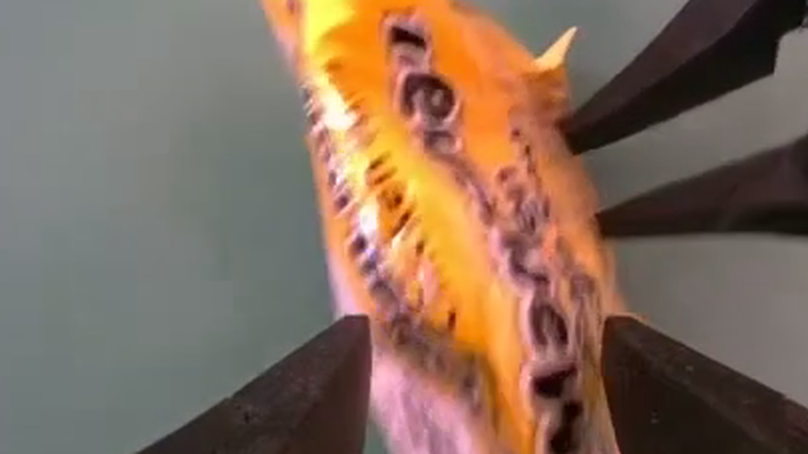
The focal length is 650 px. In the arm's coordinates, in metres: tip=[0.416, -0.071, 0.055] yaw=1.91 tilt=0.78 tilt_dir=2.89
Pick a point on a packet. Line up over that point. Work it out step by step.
Packet: pixel (454, 245)
Going straight down, the gripper lands at: (489, 344)
Error right in the picture: about -0.012 m
Error up in the picture: about 0.013 m
Picture right, in the arm's axes = (cos(yaw), sin(yaw)) = (cos(1.91), sin(1.91)) = (-0.333, 0.943)
Picture up, in the arm's axes = (-sin(yaw), cos(yaw)) = (-0.943, -0.333)
Move = error right * picture right + error up * picture up = -0.012 * (-0.333, 0.943) + 0.013 * (-0.943, -0.333) = (-0.008, -0.016) m
Target = tip + move = (0.416, -0.071) + (-0.008, -0.016) = (0.408, -0.087) m
Distance to move = sqrt((-0.008)^2 + (-0.016)^2) = 0.018 m
Lined up before the move (within 0.02 m)? 0.018 < 0.02, so yes
